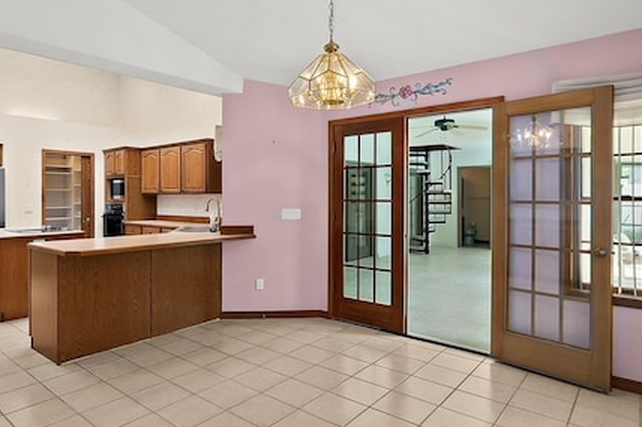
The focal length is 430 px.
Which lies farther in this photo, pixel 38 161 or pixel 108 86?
pixel 108 86

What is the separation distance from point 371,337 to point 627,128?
104 inches

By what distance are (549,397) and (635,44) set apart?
247 cm

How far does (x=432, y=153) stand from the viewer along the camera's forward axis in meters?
11.7

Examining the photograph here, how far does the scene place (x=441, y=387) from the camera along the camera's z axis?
3.15 metres

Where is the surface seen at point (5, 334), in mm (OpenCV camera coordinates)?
(-3054, 1173, 3830)

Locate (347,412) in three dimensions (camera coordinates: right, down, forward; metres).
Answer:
(0.14, 1.22, 2.70)

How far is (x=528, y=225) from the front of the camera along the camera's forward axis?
3.55 meters

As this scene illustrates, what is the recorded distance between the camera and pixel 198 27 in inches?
143

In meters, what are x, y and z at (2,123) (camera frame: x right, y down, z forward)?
(-5.02, -1.42, 6.16)

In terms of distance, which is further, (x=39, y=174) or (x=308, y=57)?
(x=39, y=174)

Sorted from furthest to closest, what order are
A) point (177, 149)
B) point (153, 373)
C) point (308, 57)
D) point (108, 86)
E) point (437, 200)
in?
point (437, 200) → point (108, 86) → point (177, 149) → point (308, 57) → point (153, 373)

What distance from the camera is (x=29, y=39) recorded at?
2737 millimetres

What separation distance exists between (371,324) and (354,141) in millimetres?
1888

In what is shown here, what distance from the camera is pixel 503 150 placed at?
3.59 meters

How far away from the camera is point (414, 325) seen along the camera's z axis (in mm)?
4616

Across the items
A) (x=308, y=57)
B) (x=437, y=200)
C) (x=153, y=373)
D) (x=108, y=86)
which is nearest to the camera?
(x=153, y=373)

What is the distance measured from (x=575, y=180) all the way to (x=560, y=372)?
140cm

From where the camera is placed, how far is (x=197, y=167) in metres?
6.16

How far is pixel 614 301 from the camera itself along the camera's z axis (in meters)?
3.33

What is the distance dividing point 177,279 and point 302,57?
249 cm

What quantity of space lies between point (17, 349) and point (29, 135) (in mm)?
4477

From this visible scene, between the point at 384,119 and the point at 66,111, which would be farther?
the point at 66,111
